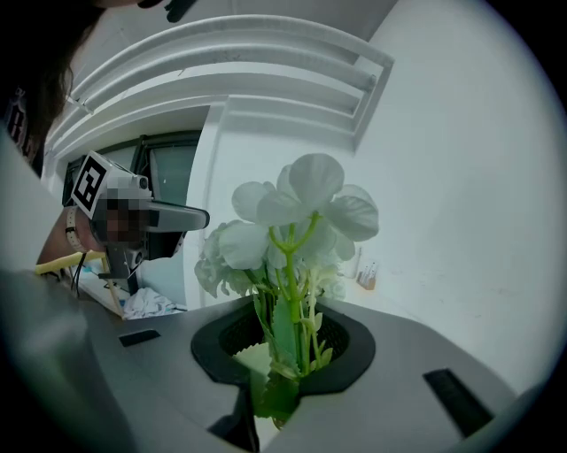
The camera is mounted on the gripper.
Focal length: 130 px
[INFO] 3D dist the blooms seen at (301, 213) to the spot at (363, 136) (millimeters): 965
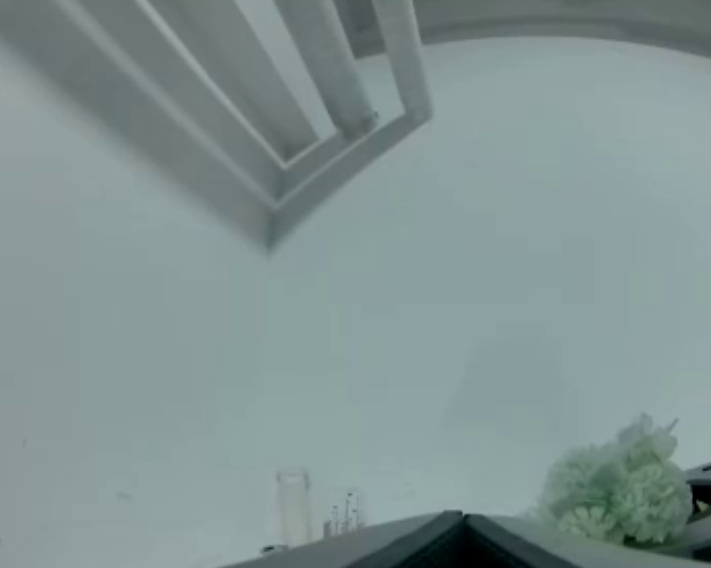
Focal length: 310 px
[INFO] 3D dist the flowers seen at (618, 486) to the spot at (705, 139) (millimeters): 1248
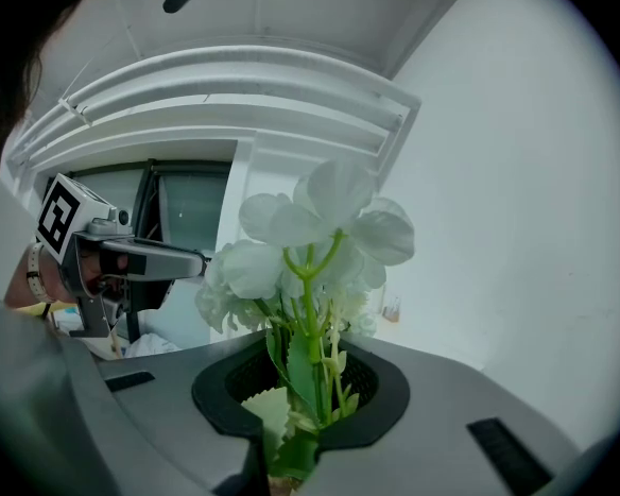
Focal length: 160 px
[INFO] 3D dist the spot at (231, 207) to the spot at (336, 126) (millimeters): 897
